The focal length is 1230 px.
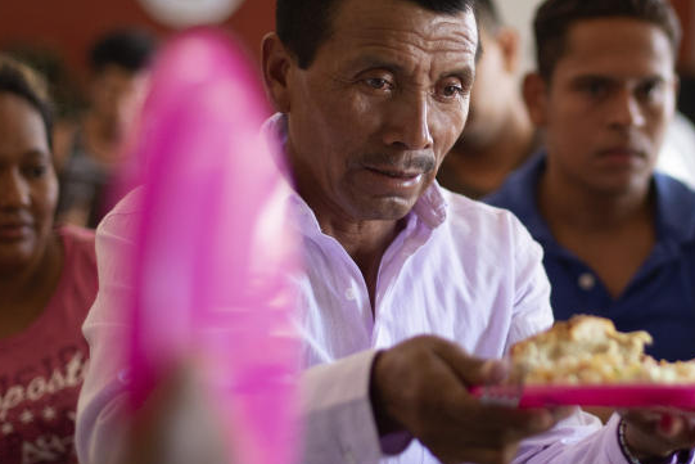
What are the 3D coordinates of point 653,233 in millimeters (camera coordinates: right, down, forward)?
(562, 2, 2224)

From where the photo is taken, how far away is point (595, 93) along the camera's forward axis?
2237 mm

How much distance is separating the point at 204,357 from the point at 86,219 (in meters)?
3.79

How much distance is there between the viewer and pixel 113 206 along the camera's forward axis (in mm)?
1018

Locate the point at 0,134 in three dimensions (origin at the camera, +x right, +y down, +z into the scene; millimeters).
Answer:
(-593, -167, 2156)

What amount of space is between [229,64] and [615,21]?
1.56m

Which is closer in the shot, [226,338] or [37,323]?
[226,338]

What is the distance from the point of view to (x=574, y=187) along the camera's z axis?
226 cm

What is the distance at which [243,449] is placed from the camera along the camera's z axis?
738 mm

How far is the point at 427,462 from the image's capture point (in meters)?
1.49

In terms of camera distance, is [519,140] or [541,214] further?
[519,140]

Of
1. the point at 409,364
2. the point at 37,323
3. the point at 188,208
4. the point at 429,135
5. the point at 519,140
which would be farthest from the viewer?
the point at 519,140

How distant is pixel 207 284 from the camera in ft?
2.36

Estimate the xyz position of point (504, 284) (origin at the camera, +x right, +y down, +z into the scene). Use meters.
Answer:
(0.21, 0.07, 1.61)

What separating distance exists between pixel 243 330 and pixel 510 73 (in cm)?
246

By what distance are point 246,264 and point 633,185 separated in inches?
62.4

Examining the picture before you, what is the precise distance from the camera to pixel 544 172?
2391 millimetres

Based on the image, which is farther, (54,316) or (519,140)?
(519,140)

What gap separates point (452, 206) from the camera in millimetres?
1643

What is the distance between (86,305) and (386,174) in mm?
850

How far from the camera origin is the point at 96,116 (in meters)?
5.12

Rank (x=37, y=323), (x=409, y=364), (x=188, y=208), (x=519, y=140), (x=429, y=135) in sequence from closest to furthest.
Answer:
(x=188, y=208) → (x=409, y=364) → (x=429, y=135) → (x=37, y=323) → (x=519, y=140)

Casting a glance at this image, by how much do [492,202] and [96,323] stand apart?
119 centimetres
